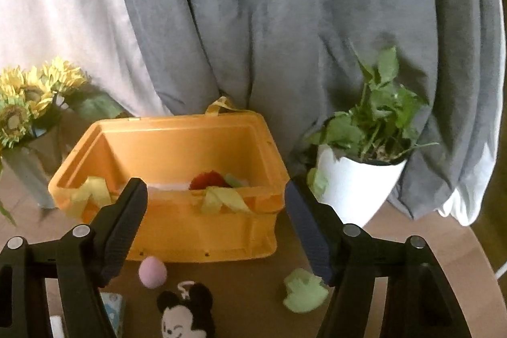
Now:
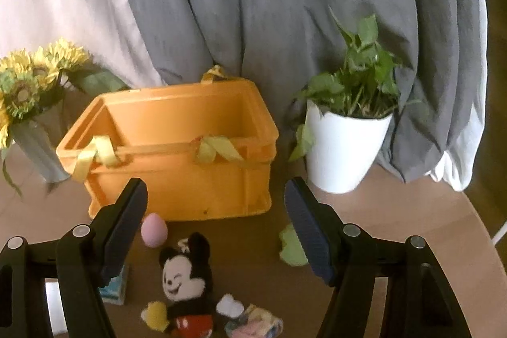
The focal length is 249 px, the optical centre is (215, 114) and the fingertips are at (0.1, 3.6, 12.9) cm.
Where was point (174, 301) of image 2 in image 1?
out of view
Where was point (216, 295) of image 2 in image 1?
out of view
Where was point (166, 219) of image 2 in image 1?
[165, 260]
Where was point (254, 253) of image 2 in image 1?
[257, 301]
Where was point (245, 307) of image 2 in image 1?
out of view
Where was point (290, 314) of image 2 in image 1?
out of view
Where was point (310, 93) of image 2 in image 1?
[328, 139]
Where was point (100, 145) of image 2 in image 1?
[95, 186]
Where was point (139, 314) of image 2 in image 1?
out of view
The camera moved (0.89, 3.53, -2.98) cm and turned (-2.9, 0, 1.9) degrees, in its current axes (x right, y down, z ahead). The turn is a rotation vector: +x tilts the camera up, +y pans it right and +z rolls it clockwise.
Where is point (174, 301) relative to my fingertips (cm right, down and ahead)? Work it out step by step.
In image 1: out of view, so can't triangulate
Depth by eye ~ 21.2 cm
Right of the camera ~ -4.5 cm
Down from the camera ~ 20.4 cm
Offset = (right, down, depth) - fingertips = (-4.5, 20.4, 21.2) - (0.1, 3.6, 12.9) = (-4.6, 16.8, 8.3) cm
Would closing now pinch that exact spot? no
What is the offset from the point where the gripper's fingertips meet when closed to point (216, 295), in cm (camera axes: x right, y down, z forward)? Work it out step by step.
In image 1: out of view, so can't triangulate
Depth by eye ~ 24.3 cm
Right of the camera ~ 0.2 cm
Down from the camera ~ 22.0 cm
Offset = (right, down, depth) - fingertips = (0.2, 22.0, 24.3) - (0.1, 3.6, 12.9) = (0.1, 18.4, 11.4) cm
Would closing now pinch that exact spot? no
